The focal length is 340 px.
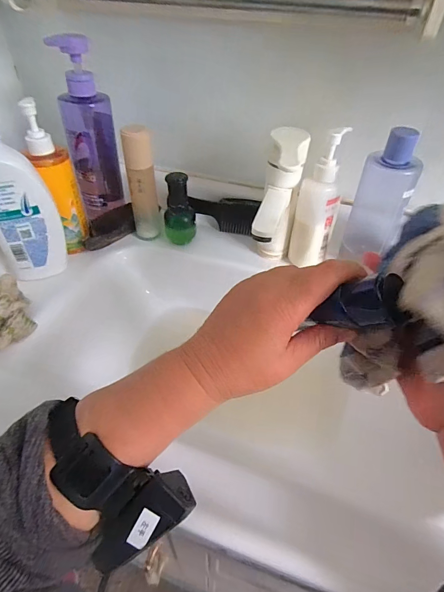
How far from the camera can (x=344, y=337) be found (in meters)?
0.262

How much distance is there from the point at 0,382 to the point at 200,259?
12.60 inches

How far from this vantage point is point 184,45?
49.4 cm

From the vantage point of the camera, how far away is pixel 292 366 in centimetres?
25.1

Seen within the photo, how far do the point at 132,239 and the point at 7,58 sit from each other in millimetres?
350

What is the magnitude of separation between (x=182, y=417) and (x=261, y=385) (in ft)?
0.195

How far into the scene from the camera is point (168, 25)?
0.484 meters

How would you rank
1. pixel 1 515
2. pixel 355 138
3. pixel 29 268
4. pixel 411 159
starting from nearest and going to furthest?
1. pixel 1 515
2. pixel 411 159
3. pixel 29 268
4. pixel 355 138

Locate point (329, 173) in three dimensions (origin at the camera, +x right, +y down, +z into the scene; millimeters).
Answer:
(136, -155, 433)

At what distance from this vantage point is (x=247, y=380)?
0.236m

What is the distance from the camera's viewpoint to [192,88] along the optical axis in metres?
0.518

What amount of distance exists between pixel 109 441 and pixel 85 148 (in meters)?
0.419

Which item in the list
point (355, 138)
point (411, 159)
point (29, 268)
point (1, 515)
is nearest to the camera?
point (1, 515)

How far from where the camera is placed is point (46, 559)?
0.675 feet

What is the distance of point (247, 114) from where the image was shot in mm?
526

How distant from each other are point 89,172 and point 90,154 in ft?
0.092

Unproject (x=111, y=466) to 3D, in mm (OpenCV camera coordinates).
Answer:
(-72, 111, 223)

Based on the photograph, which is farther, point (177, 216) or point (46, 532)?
point (177, 216)

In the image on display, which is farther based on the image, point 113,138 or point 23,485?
point 113,138

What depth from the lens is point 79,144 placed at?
0.479m

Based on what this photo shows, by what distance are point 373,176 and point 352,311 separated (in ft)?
0.789

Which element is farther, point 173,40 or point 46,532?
point 173,40

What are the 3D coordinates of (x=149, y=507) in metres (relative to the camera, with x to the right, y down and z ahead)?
(-0.047, 0.137, 0.223)
